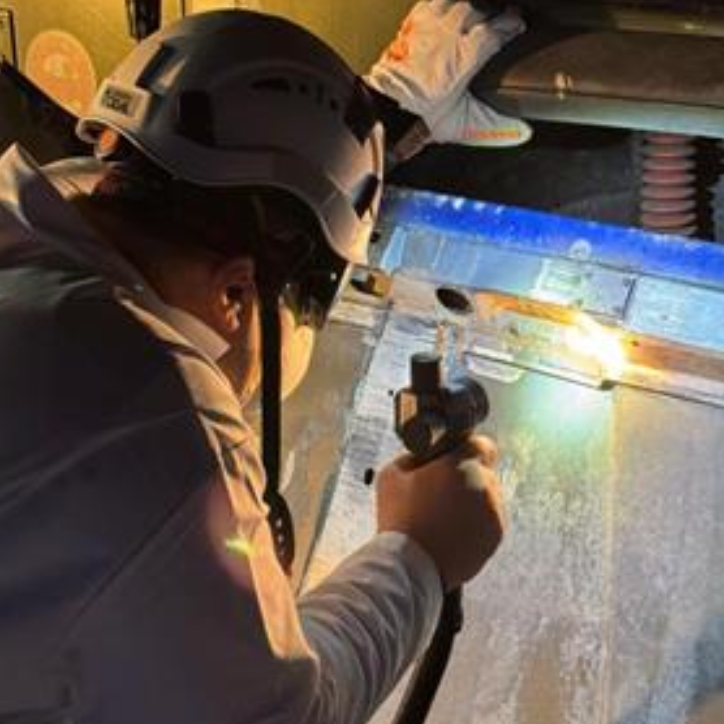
What depth does the camera see the black head strap at (274, 425) at?
A. 5.5 feet
B. 8.0 feet
=> A
Is point (480, 27) nearer to the camera than the white hard hat at (251, 115), or the other way round?
A. point (480, 27)
B. the white hard hat at (251, 115)
=> B
What's the distance to point (102, 298) from the camera position?
A. 2.6 feet
B. 4.8 feet
=> B
distance from camera to point (350, 670)?
A. 2.5 feet
B. 5.1 feet
=> B
How far is it from point (480, 27) over to the white hard hat at (251, 115)?
A. 1.8 feet
B. 0.4 feet
C. 0.2 feet
D. 0.9 feet
=> A
depth of point (295, 79)
A. 3.8 feet
B. 5.4 feet
=> B
I'm wondering how far point (350, 670) is from the black head strap at (274, 425).
A. 0.8 feet
B. 0.5 feet
=> A
